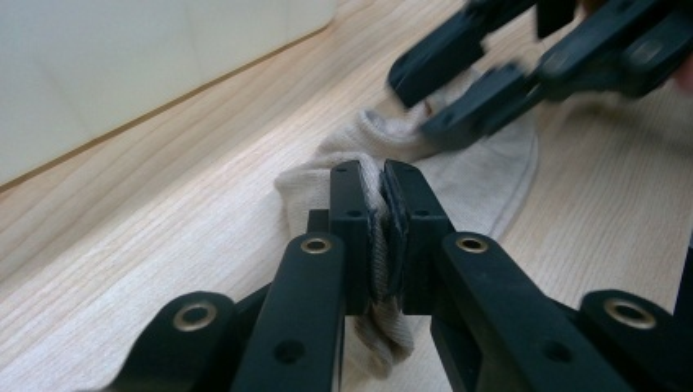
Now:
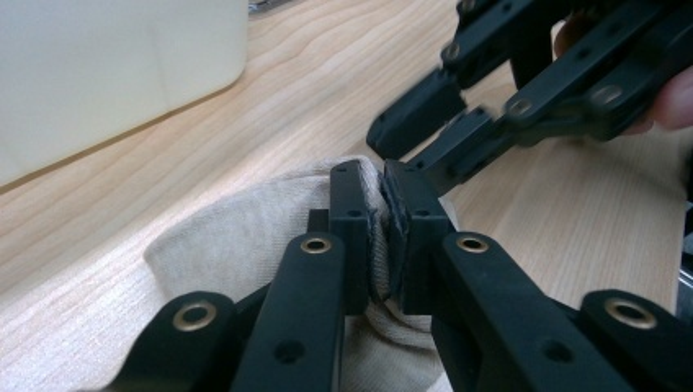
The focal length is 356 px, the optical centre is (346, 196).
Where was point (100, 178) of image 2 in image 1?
[247, 90]
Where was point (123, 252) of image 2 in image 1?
[274, 135]
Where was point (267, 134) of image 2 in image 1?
[359, 61]
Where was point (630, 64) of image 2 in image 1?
moved
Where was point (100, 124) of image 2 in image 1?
[246, 49]
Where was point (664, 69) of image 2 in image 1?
out of view
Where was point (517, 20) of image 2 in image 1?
out of view
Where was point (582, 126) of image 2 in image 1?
moved
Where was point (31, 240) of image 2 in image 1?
[213, 127]
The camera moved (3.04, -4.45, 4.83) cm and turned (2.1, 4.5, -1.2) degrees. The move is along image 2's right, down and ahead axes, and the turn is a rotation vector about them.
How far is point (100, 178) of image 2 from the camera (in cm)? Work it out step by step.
Match in image 1: (247, 90)
Lens distortion: small
With the camera's turn undone = (247, 90) rotated by (-2.1, -4.5, 1.2) degrees = (220, 99)
Disparity in x = 220 - 100 = 120 px
Pixels from centre = 220 - 346 = -126 px
Depth = (focal length × move right - pixels from centre × move ahead) / disparity = (356 × 3.04 - (-126) × 4.83) / 120 = (1082.24 - (-608.58)) / 120 = 1690.82 / 120 = 14.1 cm
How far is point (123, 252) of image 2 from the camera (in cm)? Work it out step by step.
Match in image 1: (274, 135)
Lens distortion: small
With the camera's turn undone = (274, 135) rotated by (-2.1, -4.5, 1.2) degrees = (246, 146)
Disparity in x = 246 - 123 = 123 px
Pixels from centre = 246 - 346 = -100 px
Depth = (focal length × move right - pixels from centre × move ahead) / disparity = (356 × 3.04 - (-100) × 4.83) / 123 = (1082.24 - (-483)) / 123 = 1565.24 / 123 = 12.7 cm
